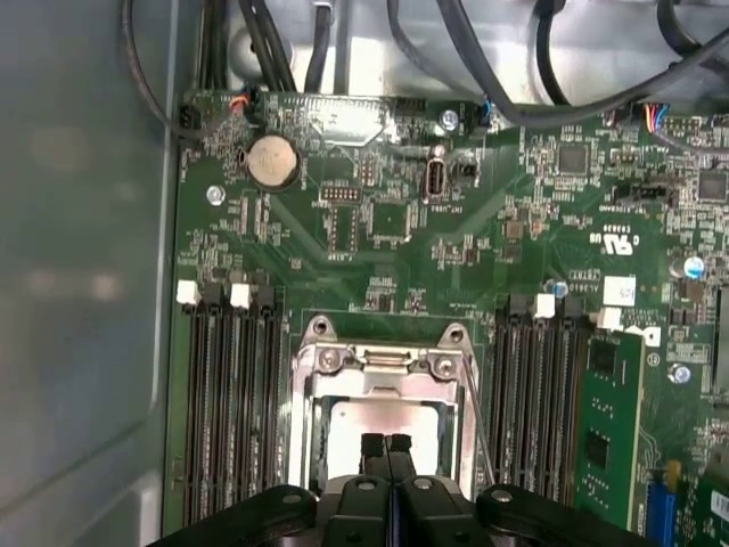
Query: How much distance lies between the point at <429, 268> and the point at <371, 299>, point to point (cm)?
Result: Approx. 2.7 centimetres
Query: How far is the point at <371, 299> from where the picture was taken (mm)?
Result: Approx. 186 millimetres
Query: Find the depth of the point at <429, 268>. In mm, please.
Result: Approx. 186 millimetres
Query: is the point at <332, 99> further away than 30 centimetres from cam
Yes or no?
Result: No
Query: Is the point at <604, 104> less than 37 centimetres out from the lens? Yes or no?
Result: Yes
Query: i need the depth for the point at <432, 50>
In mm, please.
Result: Approx. 198 millimetres
